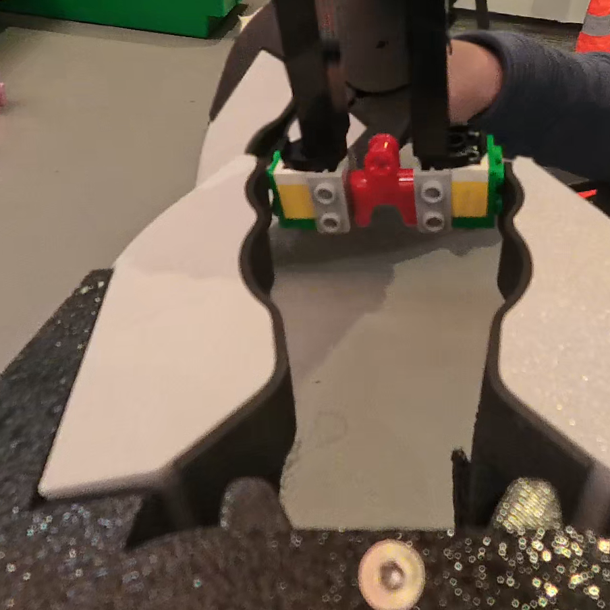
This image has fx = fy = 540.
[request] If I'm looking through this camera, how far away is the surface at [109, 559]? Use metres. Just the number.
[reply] 0.064
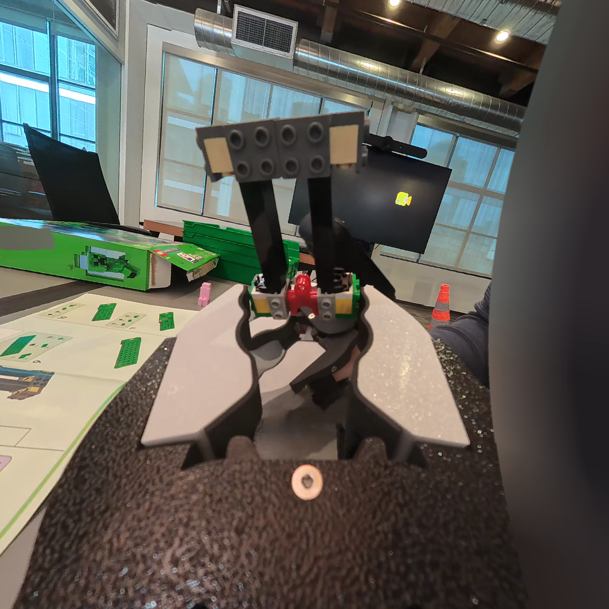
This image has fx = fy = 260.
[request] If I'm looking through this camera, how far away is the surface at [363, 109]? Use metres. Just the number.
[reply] 3.709
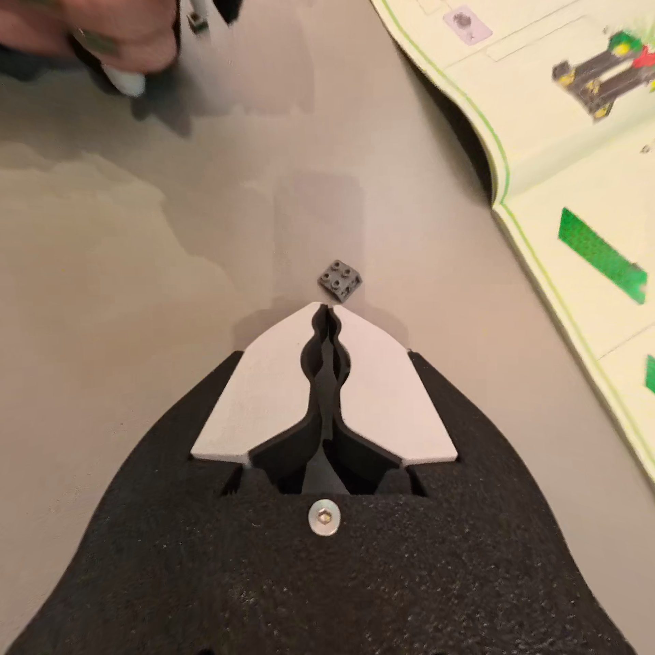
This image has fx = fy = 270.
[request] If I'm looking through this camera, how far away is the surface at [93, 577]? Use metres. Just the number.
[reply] 0.045
